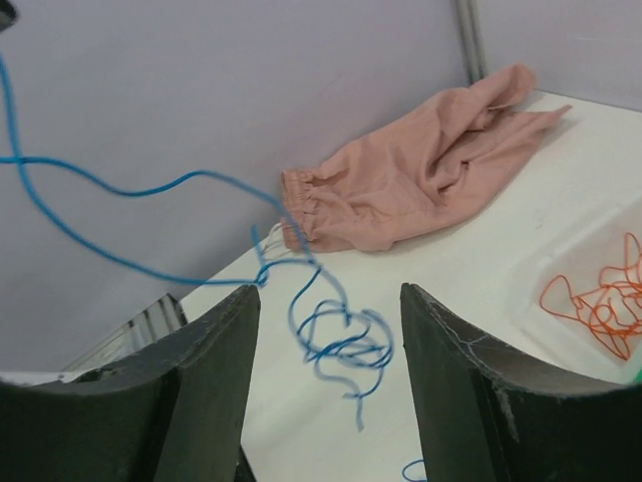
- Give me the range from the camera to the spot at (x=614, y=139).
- Its depth is about 58.9 cm.
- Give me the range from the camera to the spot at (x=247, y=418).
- Its depth is about 51.5 cm.
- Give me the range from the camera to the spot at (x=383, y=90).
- Its depth is about 78.8 cm.
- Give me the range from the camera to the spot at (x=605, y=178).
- Its depth is about 54.9 cm.
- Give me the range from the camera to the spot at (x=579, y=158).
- Its depth is about 59.1 cm.
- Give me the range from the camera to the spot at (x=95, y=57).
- Its depth is about 55.7 cm.
